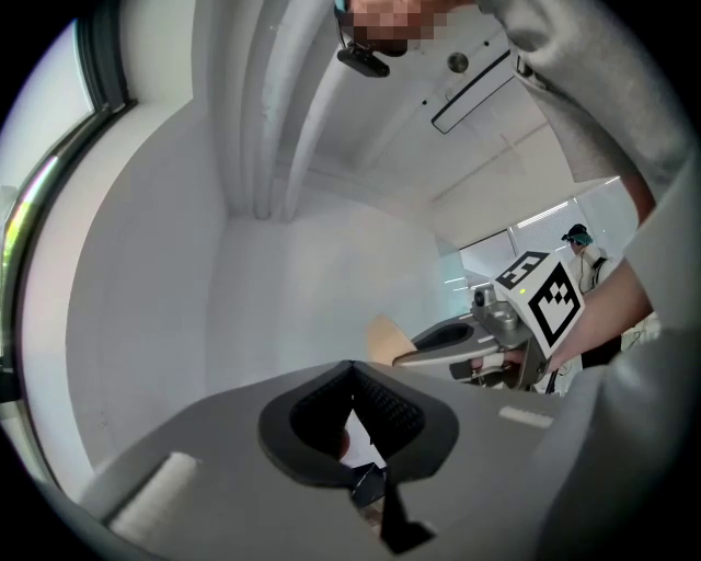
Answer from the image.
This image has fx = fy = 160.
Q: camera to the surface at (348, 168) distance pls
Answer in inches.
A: 74.4 in
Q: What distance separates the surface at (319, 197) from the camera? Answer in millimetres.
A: 1475 mm
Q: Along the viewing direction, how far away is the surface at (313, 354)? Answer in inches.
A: 45.3 in
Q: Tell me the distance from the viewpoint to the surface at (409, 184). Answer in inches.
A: 91.6 in
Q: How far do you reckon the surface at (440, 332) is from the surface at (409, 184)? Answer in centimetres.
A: 275.7 cm
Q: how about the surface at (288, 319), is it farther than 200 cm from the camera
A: Nope
